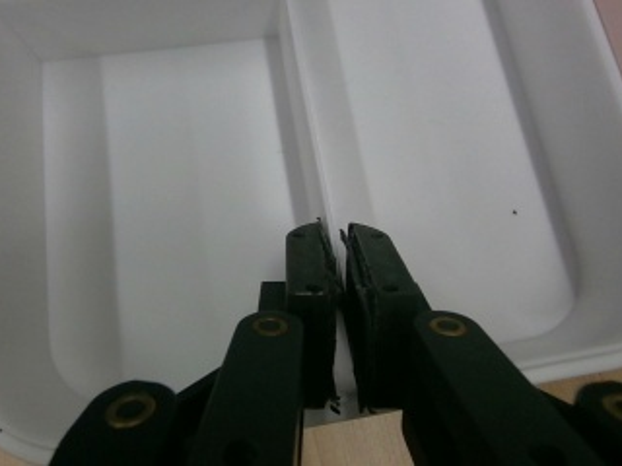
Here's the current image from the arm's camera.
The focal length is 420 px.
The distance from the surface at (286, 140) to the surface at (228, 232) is 0.052 metres.
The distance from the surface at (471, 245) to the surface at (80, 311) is 0.172 metres.
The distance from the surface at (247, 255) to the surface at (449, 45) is 0.145 metres.
